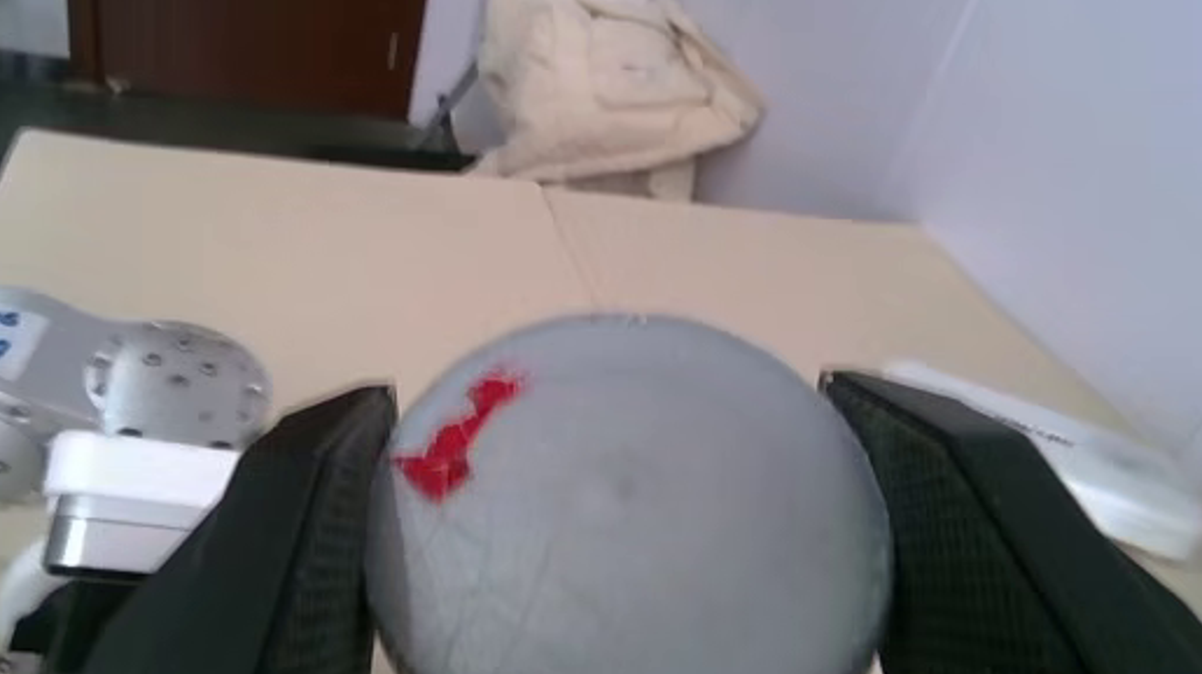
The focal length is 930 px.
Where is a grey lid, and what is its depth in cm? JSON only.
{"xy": [629, 558], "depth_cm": 7.8}
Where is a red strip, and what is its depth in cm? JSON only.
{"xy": [437, 472], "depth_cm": 8.5}
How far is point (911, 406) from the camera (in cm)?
8.5
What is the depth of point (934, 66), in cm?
93.8
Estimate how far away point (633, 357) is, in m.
0.094
